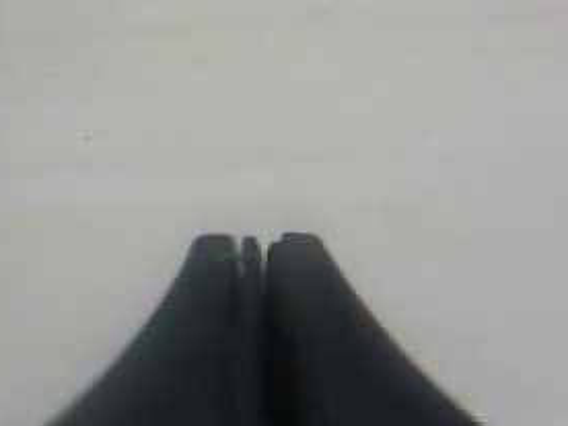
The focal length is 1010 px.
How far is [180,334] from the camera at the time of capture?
0.09m

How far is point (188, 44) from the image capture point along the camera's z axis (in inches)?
21.99

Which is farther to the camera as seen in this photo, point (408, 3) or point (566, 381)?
point (408, 3)

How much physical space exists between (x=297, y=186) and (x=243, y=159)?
0.03 meters

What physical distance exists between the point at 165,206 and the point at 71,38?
17.4cm

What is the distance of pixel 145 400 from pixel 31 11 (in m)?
0.56

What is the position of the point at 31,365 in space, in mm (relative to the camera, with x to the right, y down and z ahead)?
(-92, 55, 380)

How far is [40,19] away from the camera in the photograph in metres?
0.59

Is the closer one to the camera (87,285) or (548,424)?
(548,424)

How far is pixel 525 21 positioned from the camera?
0.56 meters

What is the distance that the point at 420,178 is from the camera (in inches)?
17.82

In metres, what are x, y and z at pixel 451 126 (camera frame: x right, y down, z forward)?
(0.080, -0.041, 0.482)

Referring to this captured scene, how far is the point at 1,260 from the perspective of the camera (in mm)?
426

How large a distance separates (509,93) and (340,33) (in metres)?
0.11

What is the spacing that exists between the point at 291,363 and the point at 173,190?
0.37 meters

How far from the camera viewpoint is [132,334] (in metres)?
0.39

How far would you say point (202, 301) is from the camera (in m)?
0.10

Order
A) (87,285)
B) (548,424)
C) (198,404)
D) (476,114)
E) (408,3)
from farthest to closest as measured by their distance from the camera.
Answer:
(408,3), (476,114), (87,285), (548,424), (198,404)

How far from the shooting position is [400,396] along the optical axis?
0.269 feet

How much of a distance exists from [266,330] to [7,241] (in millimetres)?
353

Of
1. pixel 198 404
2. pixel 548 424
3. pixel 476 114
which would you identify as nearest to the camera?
pixel 198 404

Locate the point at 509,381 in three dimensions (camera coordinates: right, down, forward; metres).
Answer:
(0.078, 0.057, 0.363)

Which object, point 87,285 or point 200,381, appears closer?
point 200,381
